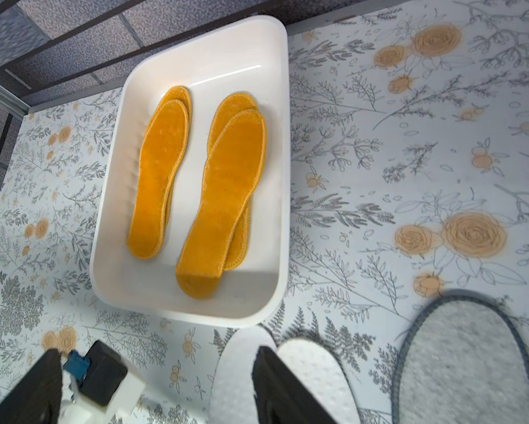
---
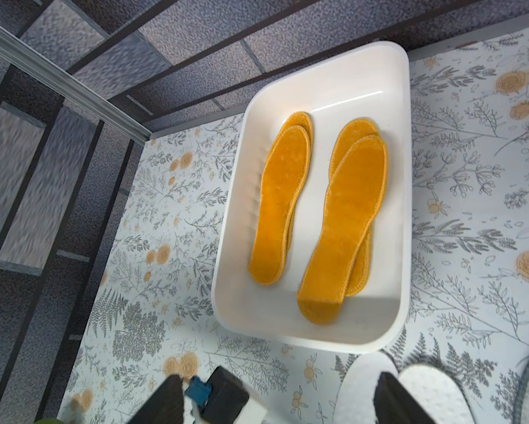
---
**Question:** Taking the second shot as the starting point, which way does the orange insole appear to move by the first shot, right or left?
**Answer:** Left

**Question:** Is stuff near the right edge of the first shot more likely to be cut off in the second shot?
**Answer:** Yes

